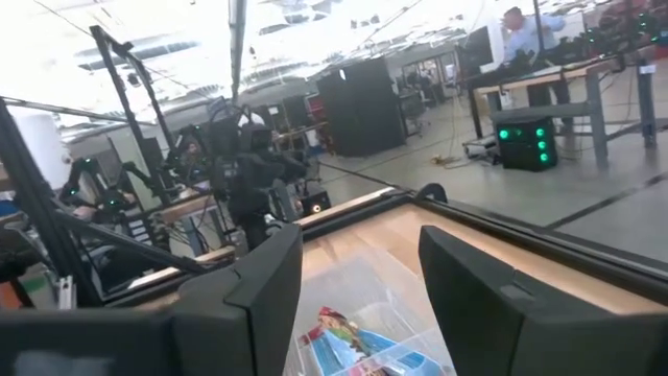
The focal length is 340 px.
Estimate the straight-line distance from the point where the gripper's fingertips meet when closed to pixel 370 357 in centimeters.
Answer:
27.3

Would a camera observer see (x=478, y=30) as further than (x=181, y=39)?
No

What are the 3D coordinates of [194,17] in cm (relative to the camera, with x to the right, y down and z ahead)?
(-180.8, -223.6, 440.5)

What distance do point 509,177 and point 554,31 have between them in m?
1.580

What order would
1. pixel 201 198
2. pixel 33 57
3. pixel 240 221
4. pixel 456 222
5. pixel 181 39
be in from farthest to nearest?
pixel 181 39, pixel 33 57, pixel 201 198, pixel 240 221, pixel 456 222

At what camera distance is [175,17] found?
4344 mm

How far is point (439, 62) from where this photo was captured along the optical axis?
503.2 cm

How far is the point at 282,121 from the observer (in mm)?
5019

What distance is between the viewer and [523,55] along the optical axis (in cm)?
367.7

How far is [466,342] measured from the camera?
0.256ft

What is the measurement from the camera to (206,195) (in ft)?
7.345

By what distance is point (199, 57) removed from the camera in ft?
14.872

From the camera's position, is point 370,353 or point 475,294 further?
point 370,353

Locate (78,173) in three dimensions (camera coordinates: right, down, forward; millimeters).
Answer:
(-1946, -107, 2571)

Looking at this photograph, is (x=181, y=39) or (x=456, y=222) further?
(x=181, y=39)

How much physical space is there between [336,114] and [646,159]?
3.525 m

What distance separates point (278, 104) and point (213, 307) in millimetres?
5141

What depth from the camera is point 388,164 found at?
16.490 feet

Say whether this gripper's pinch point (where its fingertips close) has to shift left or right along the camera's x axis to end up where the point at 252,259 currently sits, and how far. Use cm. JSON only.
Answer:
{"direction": "left", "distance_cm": 2.9}

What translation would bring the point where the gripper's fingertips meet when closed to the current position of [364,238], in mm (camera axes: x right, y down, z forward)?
(56, 86, 589)

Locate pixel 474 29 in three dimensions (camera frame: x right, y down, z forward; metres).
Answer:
(1.708, -1.903, 4.047)

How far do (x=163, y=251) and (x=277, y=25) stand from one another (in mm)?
4749

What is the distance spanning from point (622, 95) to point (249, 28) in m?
4.635

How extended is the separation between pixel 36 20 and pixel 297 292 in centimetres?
511.6

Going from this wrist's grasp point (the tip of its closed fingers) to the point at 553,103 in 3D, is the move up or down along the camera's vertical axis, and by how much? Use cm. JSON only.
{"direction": "up", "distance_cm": 93.1}

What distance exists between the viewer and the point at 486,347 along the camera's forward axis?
0.069 m

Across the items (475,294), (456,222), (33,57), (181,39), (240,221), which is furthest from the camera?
(181,39)
